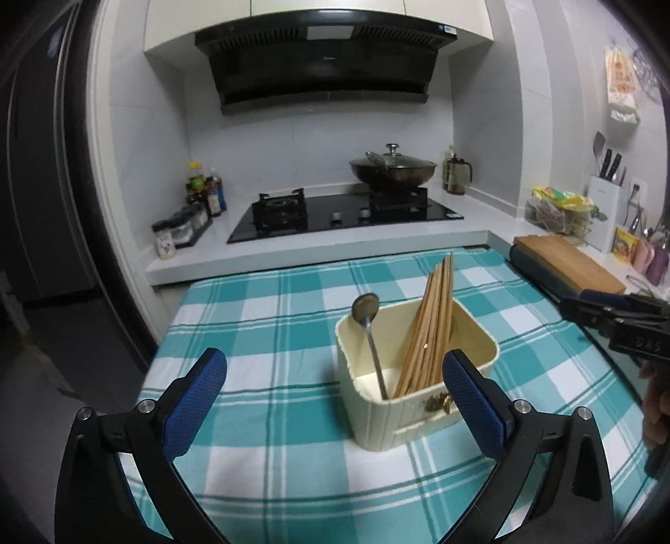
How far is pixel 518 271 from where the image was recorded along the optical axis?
0.563m

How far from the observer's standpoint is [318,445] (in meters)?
0.270

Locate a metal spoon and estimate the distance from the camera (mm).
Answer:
(369, 327), 294 mm

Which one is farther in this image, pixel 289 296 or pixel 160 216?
pixel 160 216

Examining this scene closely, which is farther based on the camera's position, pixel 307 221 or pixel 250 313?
pixel 307 221

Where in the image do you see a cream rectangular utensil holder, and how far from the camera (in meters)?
[423,412], 0.219 meters

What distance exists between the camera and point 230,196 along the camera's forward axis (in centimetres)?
109.1

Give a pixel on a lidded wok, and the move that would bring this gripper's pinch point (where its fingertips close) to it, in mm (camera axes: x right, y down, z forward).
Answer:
[392,170], offset (184, -367, 609)

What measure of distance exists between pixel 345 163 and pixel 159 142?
78.9cm

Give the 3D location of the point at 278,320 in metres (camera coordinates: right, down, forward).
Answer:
(-0.105, 0.083, 0.488)

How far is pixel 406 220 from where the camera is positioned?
754mm

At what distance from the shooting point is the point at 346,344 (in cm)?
30.3

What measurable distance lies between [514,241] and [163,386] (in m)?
0.861

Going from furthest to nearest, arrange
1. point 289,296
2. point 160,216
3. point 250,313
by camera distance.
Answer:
point 160,216
point 289,296
point 250,313

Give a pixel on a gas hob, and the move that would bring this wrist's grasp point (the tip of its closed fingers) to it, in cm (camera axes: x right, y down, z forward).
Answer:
(348, 214), offset (5.0, -24.1, 69.7)

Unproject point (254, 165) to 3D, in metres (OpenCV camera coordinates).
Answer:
(-0.347, -0.495, 1.039)

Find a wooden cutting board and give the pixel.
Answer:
(570,264)

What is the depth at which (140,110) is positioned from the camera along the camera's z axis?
20.12 inches

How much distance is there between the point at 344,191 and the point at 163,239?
0.795 m

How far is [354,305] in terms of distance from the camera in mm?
278

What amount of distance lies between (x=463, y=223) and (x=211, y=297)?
75.0 centimetres

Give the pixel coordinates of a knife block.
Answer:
(603, 209)

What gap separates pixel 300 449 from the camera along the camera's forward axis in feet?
0.872
